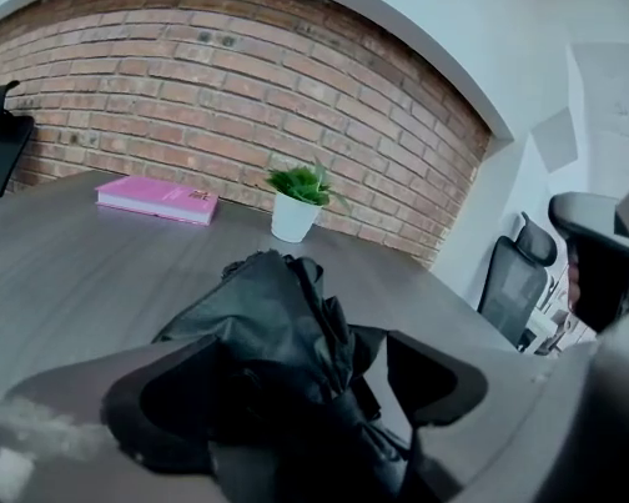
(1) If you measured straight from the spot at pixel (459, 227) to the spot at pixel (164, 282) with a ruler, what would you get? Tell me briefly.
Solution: Roughly 1009 millimetres in a straight line.
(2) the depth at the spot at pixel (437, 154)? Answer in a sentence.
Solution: I'd estimate 581 millimetres.
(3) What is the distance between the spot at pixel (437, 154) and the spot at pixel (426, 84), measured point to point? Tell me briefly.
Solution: About 252 millimetres apart.
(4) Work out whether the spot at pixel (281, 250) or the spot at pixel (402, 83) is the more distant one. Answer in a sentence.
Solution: The spot at pixel (402, 83) is further.
